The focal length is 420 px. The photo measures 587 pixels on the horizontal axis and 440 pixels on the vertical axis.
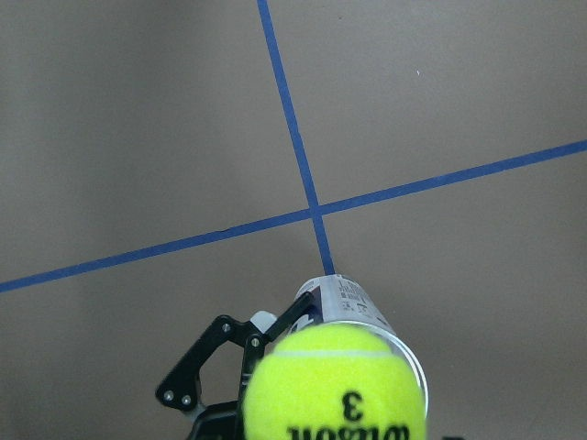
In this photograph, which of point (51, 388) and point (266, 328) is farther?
point (51, 388)

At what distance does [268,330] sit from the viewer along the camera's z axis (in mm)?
261

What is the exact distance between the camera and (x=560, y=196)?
0.400m

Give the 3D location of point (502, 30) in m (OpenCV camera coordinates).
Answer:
(0.205, -0.185, 0.415)

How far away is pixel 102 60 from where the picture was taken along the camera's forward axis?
1.502ft

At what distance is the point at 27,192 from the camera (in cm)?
45.9

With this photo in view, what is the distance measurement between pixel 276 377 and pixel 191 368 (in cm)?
12.4

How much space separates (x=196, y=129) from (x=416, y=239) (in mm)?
250

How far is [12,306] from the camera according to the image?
1.491ft

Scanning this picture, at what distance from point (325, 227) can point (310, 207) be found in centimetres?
2.5

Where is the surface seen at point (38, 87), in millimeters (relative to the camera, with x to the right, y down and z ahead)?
(-280, -144, 464)

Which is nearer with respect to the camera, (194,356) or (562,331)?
(194,356)

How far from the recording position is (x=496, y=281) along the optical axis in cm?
40.2

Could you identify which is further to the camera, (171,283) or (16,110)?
(16,110)

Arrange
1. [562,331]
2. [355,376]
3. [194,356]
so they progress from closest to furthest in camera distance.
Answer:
[355,376], [194,356], [562,331]

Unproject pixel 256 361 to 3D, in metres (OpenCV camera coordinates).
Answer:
(-0.022, 0.084, 0.247)

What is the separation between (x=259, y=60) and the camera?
1.441 ft

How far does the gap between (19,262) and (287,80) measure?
0.347 m

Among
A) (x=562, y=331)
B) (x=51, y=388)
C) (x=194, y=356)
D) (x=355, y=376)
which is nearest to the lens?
(x=355, y=376)

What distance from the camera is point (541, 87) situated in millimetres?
408

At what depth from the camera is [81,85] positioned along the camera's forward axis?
45.9cm

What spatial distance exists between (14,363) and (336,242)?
36.7cm

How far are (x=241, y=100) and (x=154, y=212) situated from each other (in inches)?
5.82
